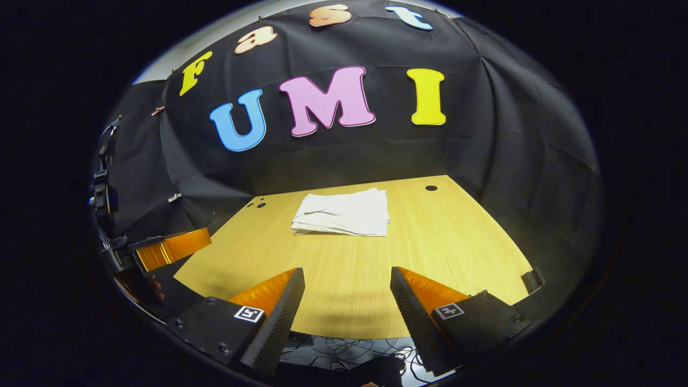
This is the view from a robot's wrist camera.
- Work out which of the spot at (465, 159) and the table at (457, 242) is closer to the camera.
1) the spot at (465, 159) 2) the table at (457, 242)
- 2)
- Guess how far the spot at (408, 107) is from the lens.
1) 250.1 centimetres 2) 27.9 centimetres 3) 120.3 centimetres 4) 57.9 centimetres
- 4)
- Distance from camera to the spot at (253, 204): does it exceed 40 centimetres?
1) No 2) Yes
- 2)
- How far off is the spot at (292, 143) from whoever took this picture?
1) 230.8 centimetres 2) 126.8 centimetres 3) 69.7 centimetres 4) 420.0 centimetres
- 3)
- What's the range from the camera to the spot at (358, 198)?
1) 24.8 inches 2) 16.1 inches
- 1)
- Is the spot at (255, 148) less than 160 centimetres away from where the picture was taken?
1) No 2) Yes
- 2)
